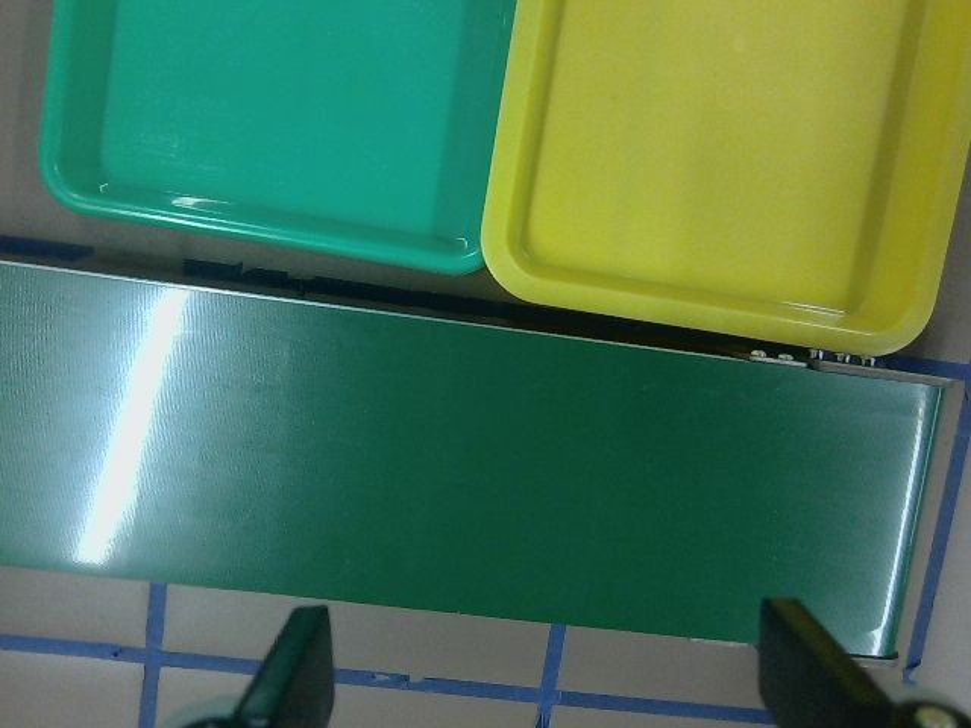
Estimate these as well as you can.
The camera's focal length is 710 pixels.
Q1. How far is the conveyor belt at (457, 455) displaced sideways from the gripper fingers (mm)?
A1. left 28 mm

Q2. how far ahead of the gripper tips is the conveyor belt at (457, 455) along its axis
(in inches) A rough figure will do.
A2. ~8 in

